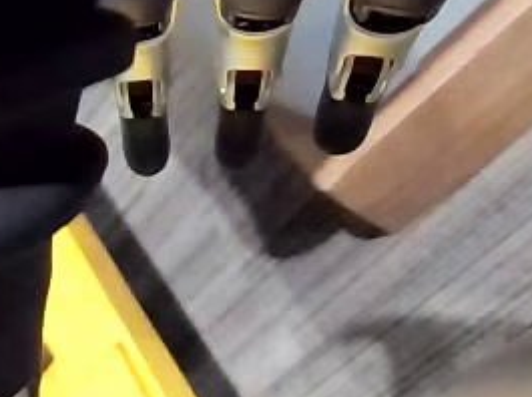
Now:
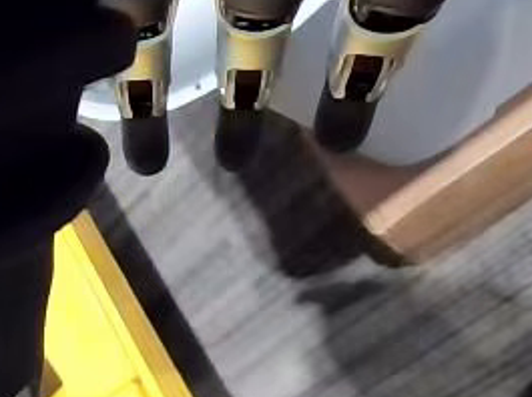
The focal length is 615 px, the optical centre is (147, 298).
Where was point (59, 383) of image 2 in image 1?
[52, 358]
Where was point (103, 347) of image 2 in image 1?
[88, 318]
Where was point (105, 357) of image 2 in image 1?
[90, 327]
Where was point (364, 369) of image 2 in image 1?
[349, 339]
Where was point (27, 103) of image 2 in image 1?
on the gripper
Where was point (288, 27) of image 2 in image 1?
on the gripper
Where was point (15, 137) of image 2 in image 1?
on the gripper
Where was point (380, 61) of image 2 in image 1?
on the gripper
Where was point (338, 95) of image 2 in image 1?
on the gripper
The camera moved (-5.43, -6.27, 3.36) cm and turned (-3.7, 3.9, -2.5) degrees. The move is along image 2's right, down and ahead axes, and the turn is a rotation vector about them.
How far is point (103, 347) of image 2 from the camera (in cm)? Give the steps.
Match in image 1: (88, 318)
Lens distortion: small
Corrected for the turn = (88, 318) rotated by (3.7, -3.9, 2.5) degrees = (45, 275)
Disparity in y = 275 - 347 = -72 px
Pixels from centre = 275 - 298 = -23 px
Depth = (focal length × move down - pixels from centre × move ahead) / disparity = (615 × (-6.27) - (-23) × 3.36) / (-72) = (-3856.05 - (-77.28)) / (-72) = -3778.77 / (-72) = 52.5 cm
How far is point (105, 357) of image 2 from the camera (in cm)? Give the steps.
Match in image 1: (90, 327)
Lens distortion: small
Corrected for the turn = (90, 327) rotated by (3.7, -3.9, 2.5) degrees = (47, 284)
Disparity in y = 284 - 357 = -73 px
Pixels from centre = 284 - 298 = -14 px
Depth = (focal length × move down - pixels from centre × move ahead) / disparity = (615 × (-6.27) - (-14) × 3.36) / (-73) = (-3856.05 - (-47.04)) / (-73) = -3809.01 / (-73) = 52.2 cm
